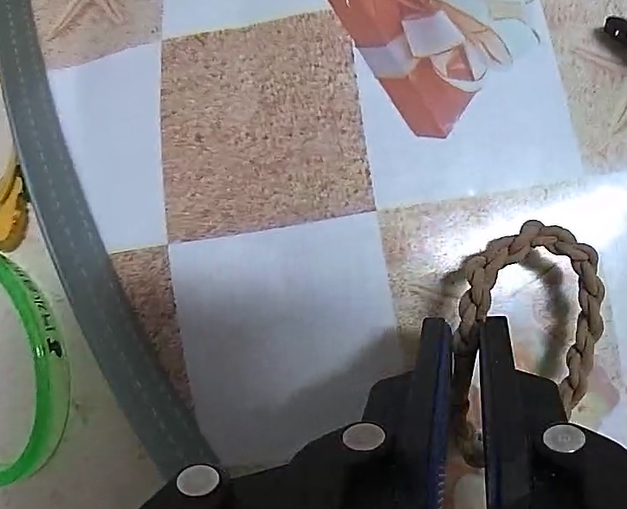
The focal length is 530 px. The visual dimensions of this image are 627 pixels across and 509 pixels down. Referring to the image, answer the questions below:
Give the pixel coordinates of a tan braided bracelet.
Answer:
[568,280]

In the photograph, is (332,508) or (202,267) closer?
(332,508)

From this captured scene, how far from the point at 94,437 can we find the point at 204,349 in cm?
4.8

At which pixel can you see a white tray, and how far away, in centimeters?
(27,88), 15.5 centimeters

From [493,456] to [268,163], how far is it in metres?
0.107

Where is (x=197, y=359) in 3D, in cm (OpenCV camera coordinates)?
(-3.6, 3.1, 15.5)

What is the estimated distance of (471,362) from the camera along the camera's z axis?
131mm

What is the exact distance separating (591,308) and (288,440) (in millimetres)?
93

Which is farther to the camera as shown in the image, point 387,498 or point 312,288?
point 312,288

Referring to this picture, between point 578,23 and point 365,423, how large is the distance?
145 mm

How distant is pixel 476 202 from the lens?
0.149 m

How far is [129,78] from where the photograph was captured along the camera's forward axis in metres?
0.165

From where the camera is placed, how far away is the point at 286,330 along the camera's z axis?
0.500 feet

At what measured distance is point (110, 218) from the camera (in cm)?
16.2

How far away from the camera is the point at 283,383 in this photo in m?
0.151

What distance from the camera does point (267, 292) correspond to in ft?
0.505

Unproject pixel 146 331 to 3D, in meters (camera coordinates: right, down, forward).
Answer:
(-0.052, 0.024, 0.157)

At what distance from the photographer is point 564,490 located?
0.228 ft
